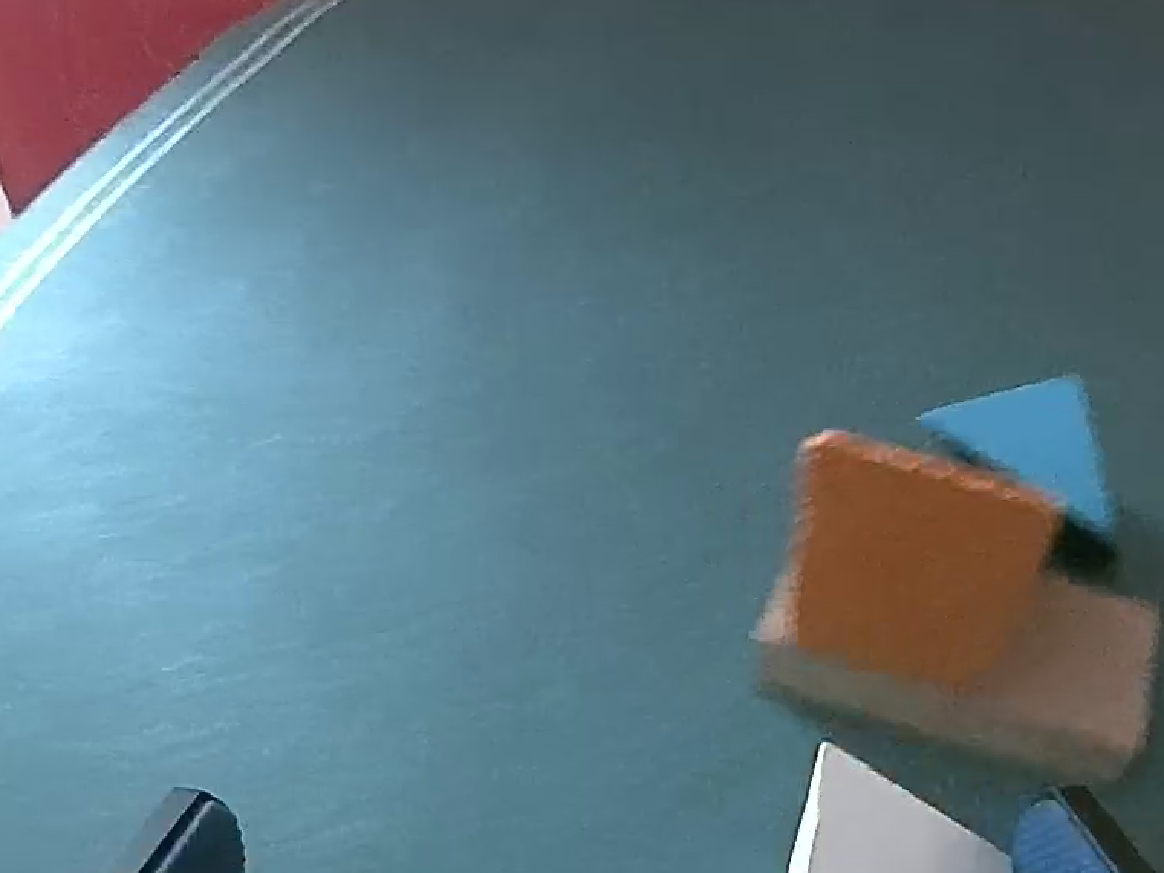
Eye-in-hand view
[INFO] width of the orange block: 3.6 centimeters
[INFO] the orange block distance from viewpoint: 13.0 centimeters
